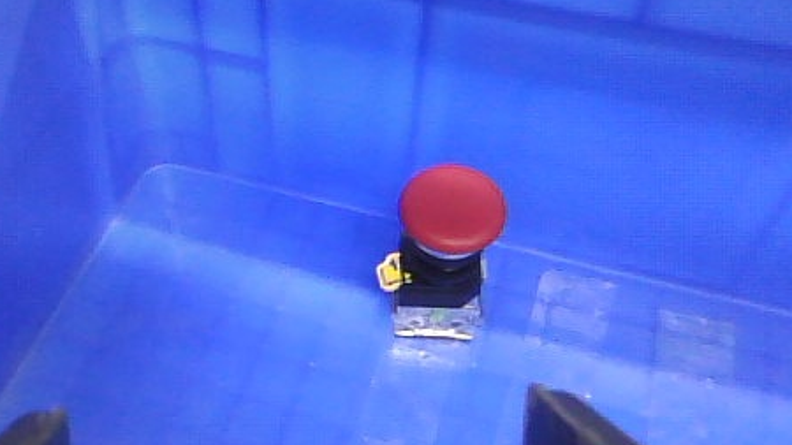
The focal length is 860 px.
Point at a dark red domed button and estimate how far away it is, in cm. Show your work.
Location: (451, 204)
Edge pixels: (400, 209), (506, 209)
Size in the image = 506 - 400 = 106 px
Physical size ≈ 3.7 cm
Depth = focal length × physical size / size in the image = 860 × 3.7 / 106 = 30.0 cm
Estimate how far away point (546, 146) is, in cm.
33.5
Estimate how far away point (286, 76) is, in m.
0.355
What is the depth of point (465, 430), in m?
0.335
